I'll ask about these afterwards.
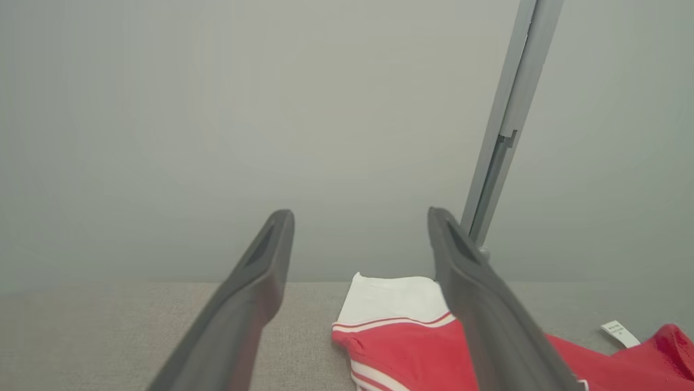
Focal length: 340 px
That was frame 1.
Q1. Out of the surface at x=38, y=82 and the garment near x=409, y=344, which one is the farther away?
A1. the surface at x=38, y=82

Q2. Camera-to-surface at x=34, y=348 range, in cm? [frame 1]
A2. 28.3 cm

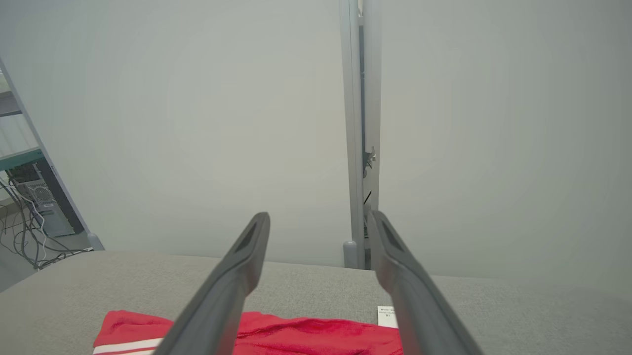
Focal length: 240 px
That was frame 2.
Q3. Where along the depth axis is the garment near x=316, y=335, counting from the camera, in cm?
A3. 27.0 cm

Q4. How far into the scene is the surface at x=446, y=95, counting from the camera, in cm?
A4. 47.3 cm

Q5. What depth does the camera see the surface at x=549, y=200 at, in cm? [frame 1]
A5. 66.9 cm

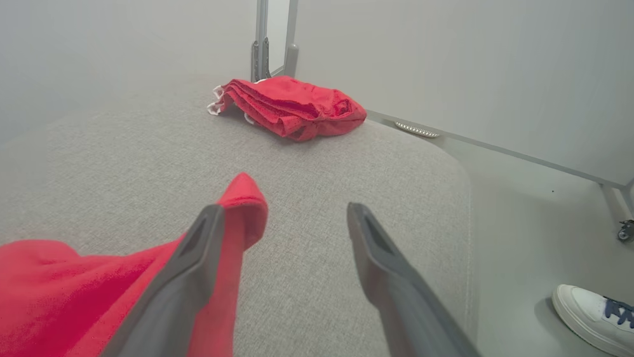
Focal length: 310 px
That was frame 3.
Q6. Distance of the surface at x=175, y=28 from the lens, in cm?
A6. 78.2 cm

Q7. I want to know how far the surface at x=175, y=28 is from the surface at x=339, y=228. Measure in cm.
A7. 76.7 cm

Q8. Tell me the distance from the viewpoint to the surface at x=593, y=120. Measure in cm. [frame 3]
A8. 78.7 cm

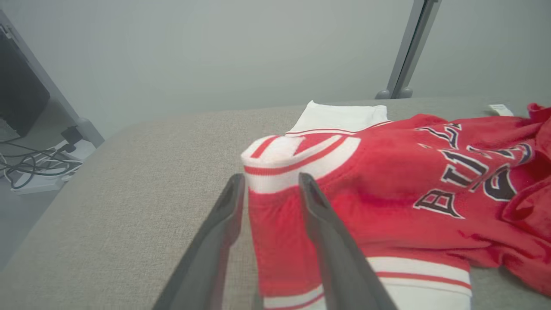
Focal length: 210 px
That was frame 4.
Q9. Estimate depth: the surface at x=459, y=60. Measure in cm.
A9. 58.4 cm

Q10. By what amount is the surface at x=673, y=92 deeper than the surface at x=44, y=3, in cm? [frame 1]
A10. 15.3 cm

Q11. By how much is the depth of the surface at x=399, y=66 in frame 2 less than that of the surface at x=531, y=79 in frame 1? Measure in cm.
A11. 8.6 cm

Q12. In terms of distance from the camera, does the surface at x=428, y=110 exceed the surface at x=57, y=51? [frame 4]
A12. no

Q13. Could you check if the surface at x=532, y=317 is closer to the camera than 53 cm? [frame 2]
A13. yes

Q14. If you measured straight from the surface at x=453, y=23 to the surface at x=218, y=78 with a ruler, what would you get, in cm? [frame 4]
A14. 63.1 cm

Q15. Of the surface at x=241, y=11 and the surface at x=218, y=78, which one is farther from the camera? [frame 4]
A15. the surface at x=218, y=78

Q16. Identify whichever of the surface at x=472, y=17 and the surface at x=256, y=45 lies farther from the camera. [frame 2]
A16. the surface at x=256, y=45

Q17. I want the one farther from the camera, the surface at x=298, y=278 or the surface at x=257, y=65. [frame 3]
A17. the surface at x=257, y=65

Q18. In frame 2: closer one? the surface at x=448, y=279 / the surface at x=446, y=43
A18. the surface at x=448, y=279

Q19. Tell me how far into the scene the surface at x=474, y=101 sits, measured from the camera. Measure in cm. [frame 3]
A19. 90.9 cm

